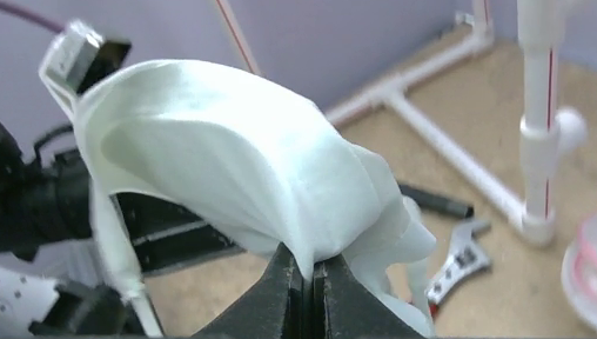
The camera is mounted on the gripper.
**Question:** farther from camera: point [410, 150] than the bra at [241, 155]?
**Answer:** yes

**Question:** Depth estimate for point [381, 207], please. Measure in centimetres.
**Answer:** It's 12.7 centimetres away.

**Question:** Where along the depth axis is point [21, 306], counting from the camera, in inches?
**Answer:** I'd estimate 20.2 inches.

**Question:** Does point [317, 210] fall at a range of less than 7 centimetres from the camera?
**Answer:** no

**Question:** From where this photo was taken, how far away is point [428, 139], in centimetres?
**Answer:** 72.3 centimetres.

